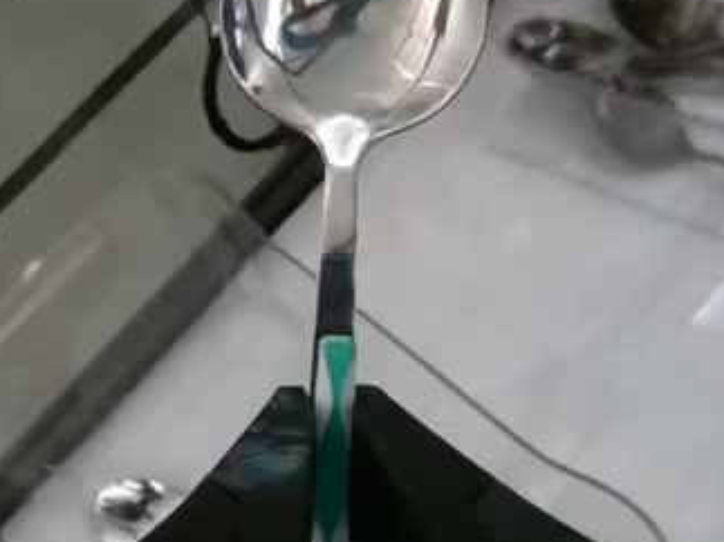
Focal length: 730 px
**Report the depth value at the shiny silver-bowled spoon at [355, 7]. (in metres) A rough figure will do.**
Approx. 0.10 m.

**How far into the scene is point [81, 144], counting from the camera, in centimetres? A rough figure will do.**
Approx. 174 cm.

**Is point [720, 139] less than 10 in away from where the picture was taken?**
No.

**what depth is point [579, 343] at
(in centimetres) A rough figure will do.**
Approx. 35 cm.

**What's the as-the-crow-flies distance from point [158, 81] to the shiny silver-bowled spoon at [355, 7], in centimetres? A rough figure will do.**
Approx. 183 cm.

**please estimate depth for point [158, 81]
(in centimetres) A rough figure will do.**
Approx. 180 cm.

